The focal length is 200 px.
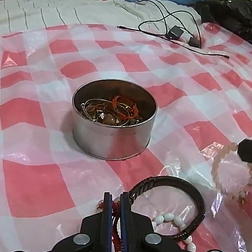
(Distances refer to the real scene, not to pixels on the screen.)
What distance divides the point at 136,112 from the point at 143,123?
0.05 m

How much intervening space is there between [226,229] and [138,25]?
0.67 meters

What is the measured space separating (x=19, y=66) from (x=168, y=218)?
0.37 meters

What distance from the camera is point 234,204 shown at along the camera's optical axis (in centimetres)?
19.6

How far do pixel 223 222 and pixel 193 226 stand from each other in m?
0.04

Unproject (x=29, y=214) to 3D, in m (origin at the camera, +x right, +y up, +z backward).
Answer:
(-0.074, -0.067, -0.133)

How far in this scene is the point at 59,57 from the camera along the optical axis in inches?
14.98

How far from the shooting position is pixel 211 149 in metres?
0.25

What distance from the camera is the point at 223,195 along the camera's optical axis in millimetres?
204

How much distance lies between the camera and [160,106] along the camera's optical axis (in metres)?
0.31

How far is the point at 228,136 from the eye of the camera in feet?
0.88

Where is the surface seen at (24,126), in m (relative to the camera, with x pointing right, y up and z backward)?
(-0.110, 0.001, -0.205)

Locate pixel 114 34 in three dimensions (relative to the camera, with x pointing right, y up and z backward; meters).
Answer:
(-0.026, 0.242, -0.505)

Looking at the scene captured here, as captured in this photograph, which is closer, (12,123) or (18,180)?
(18,180)

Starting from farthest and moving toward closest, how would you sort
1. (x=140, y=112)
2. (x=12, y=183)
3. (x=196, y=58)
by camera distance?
(x=196, y=58)
(x=140, y=112)
(x=12, y=183)

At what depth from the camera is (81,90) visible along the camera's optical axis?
24.7 cm

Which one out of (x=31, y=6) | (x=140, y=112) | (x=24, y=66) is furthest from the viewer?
(x=31, y=6)

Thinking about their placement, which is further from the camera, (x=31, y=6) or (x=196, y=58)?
(x=31, y=6)

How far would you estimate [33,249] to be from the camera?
0.364 feet

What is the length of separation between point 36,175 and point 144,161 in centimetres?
12.2

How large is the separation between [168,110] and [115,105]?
8.1cm

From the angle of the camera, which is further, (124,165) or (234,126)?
(234,126)

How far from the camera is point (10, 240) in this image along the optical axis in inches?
4.22
